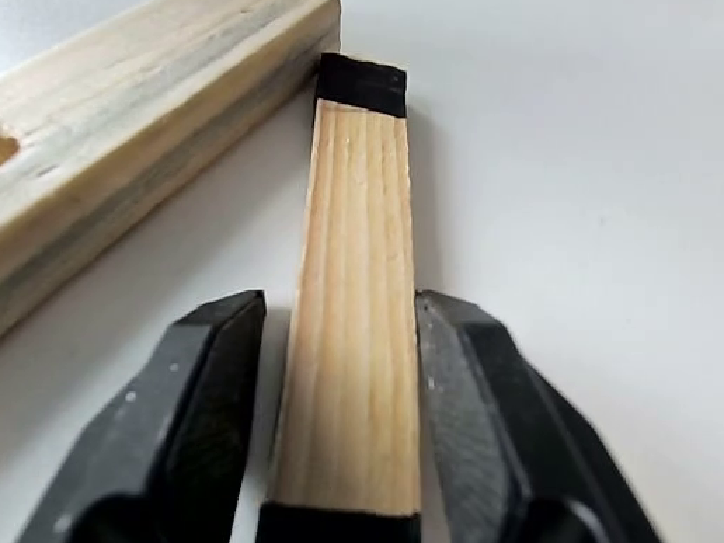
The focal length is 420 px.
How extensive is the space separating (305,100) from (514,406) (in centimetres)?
11.4

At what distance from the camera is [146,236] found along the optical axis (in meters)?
0.105

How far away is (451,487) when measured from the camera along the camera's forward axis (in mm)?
70

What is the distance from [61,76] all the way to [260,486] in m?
0.104

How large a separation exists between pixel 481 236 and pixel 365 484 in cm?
7.2

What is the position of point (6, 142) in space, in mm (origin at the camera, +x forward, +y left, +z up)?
(89, 75, 27)

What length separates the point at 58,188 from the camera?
0.083 meters

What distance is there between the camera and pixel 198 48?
0.364 ft

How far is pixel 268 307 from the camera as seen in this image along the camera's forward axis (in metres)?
0.102

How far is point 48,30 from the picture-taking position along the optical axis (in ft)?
0.422

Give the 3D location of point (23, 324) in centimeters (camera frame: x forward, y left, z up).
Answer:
(8.9, 7.2, -1.1)

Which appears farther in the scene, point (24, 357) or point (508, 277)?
point (508, 277)

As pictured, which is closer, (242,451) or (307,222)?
(242,451)

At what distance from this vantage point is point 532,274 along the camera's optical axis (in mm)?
115

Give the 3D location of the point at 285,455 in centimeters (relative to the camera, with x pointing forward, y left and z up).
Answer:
(7.6, 1.4, -3.3)

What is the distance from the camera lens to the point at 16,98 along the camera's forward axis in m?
0.094

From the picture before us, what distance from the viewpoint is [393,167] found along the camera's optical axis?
0.382 ft

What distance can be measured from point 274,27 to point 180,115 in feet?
0.135

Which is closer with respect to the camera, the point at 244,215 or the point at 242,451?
the point at 242,451

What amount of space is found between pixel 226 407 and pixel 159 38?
9.8 cm
